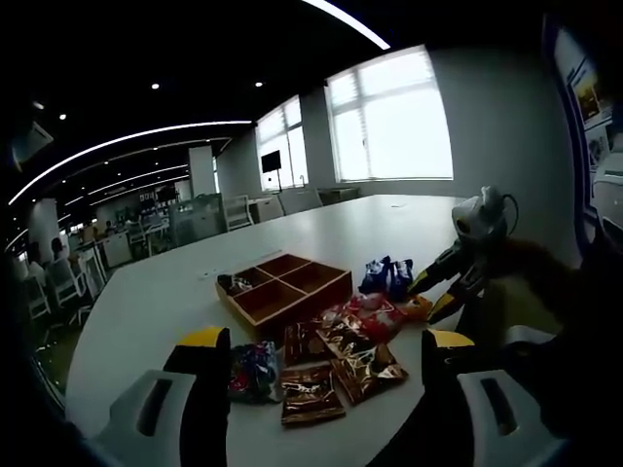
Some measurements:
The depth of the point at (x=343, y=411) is 0.149 m.
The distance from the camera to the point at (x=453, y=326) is 0.236 m.
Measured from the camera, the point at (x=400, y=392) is 0.160 m away.
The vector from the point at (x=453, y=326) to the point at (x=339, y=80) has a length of 3.340 m.
